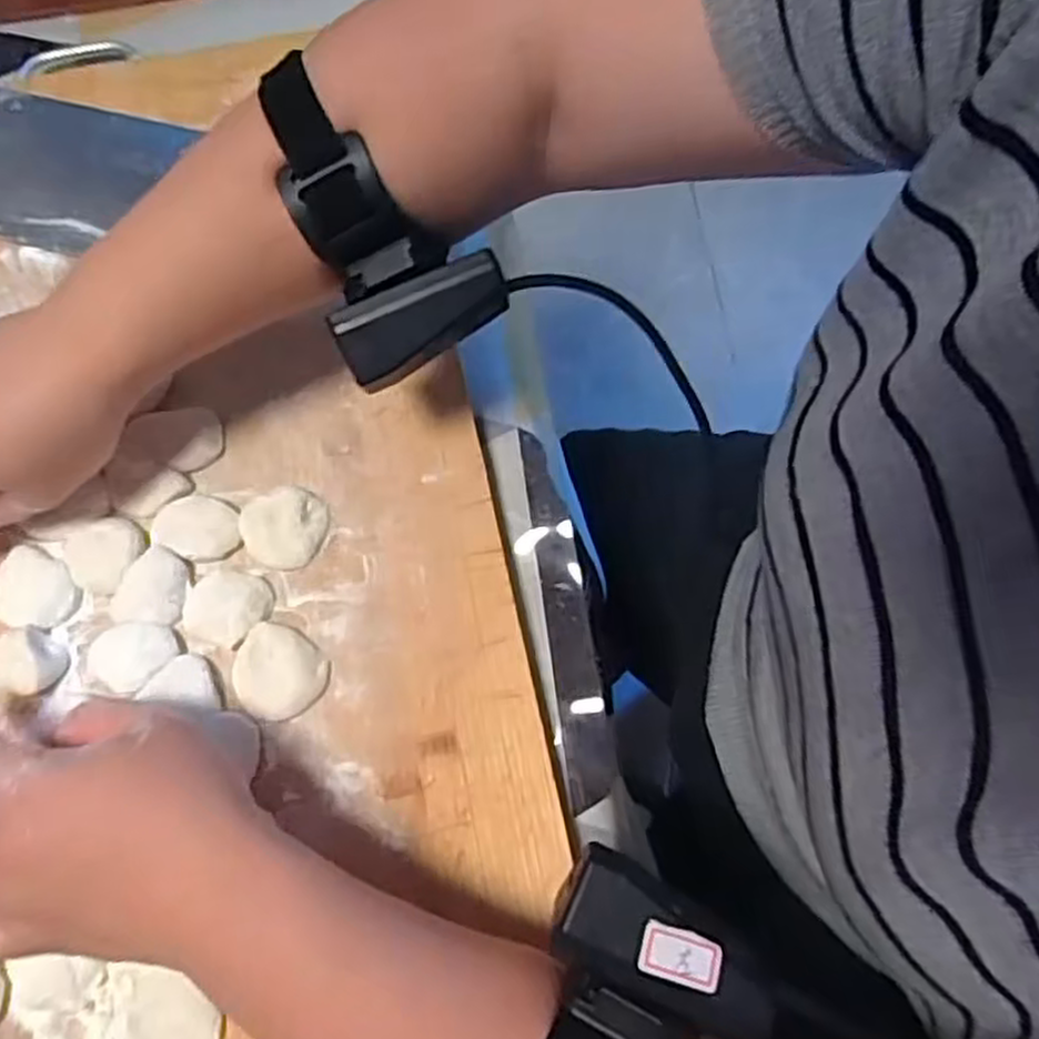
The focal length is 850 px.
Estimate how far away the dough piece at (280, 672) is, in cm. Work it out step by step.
Endpoints: (278, 623), (278, 722)
True size ≈ 4.2 cm
Size in pixels = 722 - 623 = 99 px
Depth = focal length × true size / size in pixels = 850 × 4.2 / 99 = 36.1 cm
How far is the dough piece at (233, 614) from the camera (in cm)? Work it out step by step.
Endpoints: (182, 609), (272, 609)
True size ≈ 3.9 cm
Size in pixels = 272 - 182 = 90 px
Depth = focal length × true size / size in pixels = 850 × 3.9 / 90 = 36.8 cm
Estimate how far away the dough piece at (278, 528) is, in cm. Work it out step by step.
Endpoints: (238, 525), (329, 525)
True size ≈ 4.1 cm
Size in pixels = 329 - 238 = 91 px
Depth = focal length × true size / size in pixels = 850 × 4.1 / 91 = 38.3 cm
